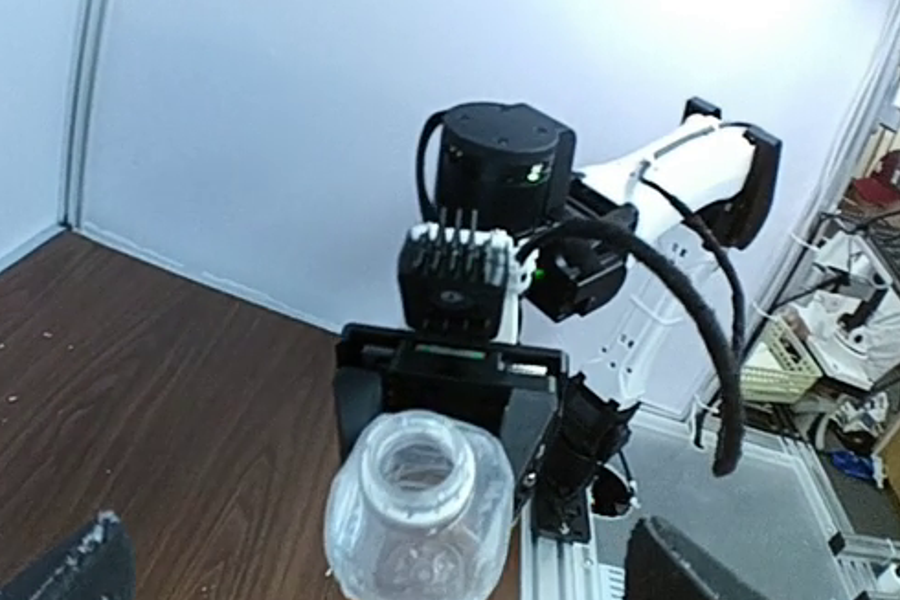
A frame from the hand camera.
Q: Does the end effector need a leftward or rightward shift to align with the bottle at x=419, y=503? Tell me briefly.
A: From what I can see, right.
Q: Camera distance of the bottle at x=419, y=503 (cm)? Tell me briefly.
A: About 15.3 cm from the camera.
